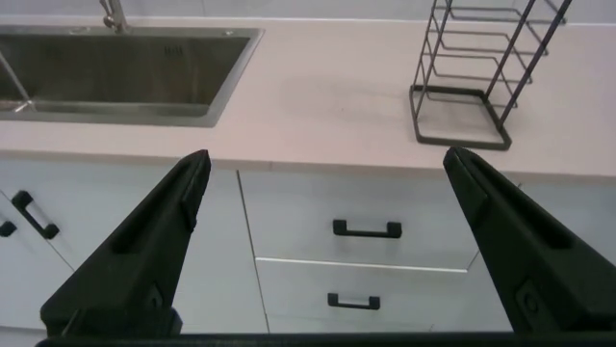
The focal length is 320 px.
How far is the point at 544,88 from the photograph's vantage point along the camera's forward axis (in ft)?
1.739

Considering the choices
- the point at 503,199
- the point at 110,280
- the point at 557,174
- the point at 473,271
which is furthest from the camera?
the point at 473,271

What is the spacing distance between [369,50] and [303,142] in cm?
34.8

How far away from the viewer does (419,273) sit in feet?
1.793

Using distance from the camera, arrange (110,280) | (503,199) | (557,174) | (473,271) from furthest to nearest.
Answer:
(473,271) > (557,174) > (503,199) > (110,280)

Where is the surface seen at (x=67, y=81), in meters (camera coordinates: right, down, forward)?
(-0.589, -0.235, 0.771)

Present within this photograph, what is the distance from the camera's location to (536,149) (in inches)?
15.78

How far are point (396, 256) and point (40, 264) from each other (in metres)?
0.677

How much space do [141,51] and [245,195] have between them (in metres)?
0.522

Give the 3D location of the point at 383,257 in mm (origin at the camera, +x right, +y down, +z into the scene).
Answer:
(126, 134, 523)

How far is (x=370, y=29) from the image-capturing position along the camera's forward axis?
0.757m

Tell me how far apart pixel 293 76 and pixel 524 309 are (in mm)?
519

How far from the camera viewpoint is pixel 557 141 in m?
0.415

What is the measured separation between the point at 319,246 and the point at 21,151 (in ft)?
1.394

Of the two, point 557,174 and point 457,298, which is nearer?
point 557,174

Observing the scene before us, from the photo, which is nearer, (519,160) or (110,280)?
(110,280)

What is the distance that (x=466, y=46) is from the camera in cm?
67.6

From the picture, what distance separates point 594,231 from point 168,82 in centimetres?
86.4

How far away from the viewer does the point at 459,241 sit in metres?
0.481

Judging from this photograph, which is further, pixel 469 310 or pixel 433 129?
pixel 469 310

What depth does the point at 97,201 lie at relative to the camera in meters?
0.474

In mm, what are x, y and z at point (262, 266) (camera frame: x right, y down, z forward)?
(-81, 159, 564)

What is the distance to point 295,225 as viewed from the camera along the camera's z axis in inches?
18.76
